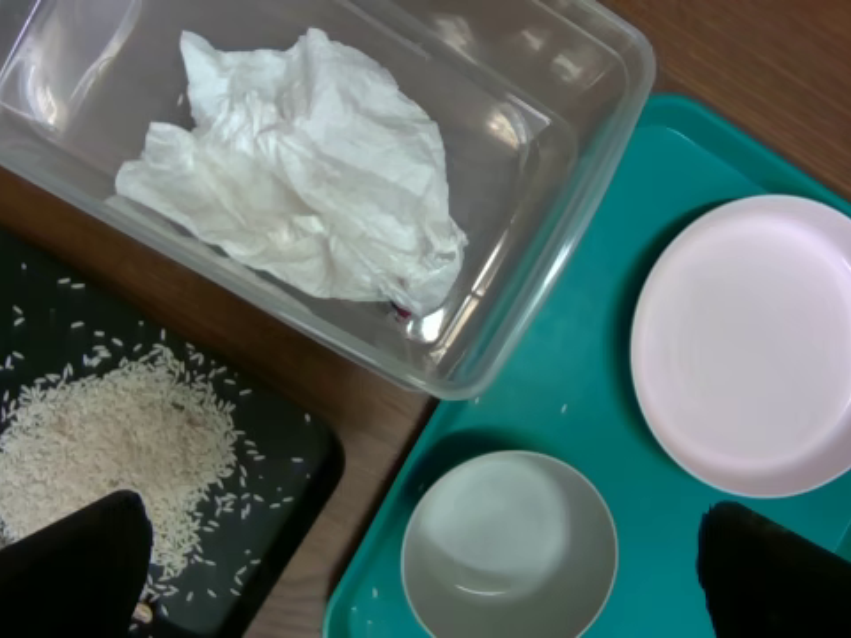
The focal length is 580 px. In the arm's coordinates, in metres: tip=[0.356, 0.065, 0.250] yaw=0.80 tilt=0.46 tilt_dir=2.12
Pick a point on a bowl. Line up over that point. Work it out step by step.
Bowl: at (509, 546)
Where the gripper would land: (373, 369)
Offset right in the image: about 0.085 m
Offset up in the image: about -0.110 m
Image right, in the arm's axes = (cos(yaw), sin(yaw)) = (cos(0.80), sin(0.80)) = (0.697, 0.717)
Image up, in the arm's axes = (-sin(yaw), cos(yaw)) = (-0.717, 0.697)
Move = offset right * image right + offset up * image up = 0.085 * (0.697, 0.717) + (-0.110) * (-0.717, 0.697) = (0.138, -0.016) m
New position = tip + move = (0.356, 0.065) + (0.138, -0.016) = (0.494, 0.049) m
Length of the move = sqrt(0.138^2 + (-0.016)^2) = 0.139 m
Lined up already (within 0.02 m)? 0.139 >= 0.02, so no
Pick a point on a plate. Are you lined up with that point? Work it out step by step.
Plate: at (770, 334)
Where the gripper would land: (373, 369)
Offset right in the image: about 0.257 m
Offset up in the image: about 0.022 m
Image right, in the arm's axes = (cos(yaw), sin(yaw)) = (cos(0.80), sin(0.80)) = (0.697, 0.717)
Image up, in the arm's axes = (-sin(yaw), cos(yaw)) = (-0.717, 0.697)
Move = offset right * image right + offset up * image up = 0.257 * (0.697, 0.717) + 0.022 * (-0.717, 0.697) = (0.163, 0.200) m
New position = tip + move = (0.356, 0.065) + (0.163, 0.200) = (0.519, 0.265) m
Length of the move = sqrt(0.163^2 + 0.200^2) = 0.258 m
Lined up (within 0.02 m)? 0.258 >= 0.02, so no
